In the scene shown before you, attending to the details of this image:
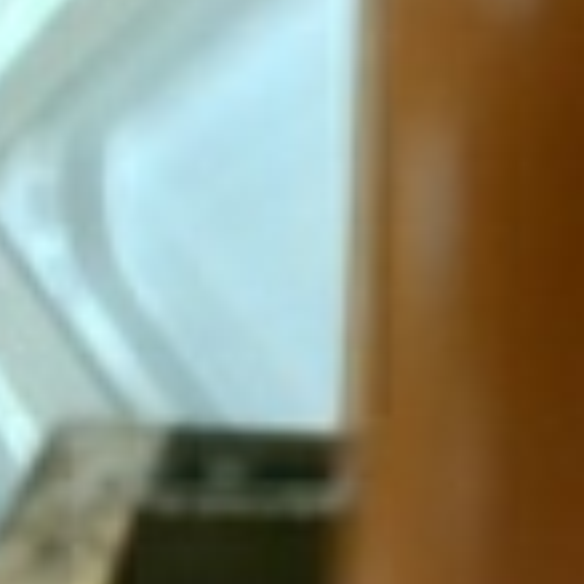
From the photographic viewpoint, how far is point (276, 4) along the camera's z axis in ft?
0.382

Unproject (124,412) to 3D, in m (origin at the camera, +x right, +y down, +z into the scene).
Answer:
(-0.019, 0.014, 0.142)

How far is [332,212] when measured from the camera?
11.8cm

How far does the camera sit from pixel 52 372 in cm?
14.4

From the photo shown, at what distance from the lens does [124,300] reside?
15.1cm

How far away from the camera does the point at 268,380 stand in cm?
13.3

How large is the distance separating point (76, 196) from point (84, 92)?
1.6cm

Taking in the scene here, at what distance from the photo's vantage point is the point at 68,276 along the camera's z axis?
0.153 metres

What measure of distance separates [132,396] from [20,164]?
32 mm

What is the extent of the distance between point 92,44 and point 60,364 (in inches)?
1.49

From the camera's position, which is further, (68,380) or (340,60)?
(68,380)

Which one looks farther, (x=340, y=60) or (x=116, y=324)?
(x=116, y=324)

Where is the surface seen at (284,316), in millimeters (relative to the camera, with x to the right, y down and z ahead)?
(-1, 3, 128)

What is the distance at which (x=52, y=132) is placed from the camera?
5.84 inches

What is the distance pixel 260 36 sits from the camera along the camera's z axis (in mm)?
121

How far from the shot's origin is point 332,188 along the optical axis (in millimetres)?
117

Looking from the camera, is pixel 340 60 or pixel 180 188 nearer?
pixel 340 60

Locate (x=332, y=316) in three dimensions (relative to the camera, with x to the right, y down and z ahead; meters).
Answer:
(0.004, 0.002, 0.121)

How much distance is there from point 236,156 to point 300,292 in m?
0.016

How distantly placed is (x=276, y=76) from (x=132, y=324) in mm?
42

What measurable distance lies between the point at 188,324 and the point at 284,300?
0.020m
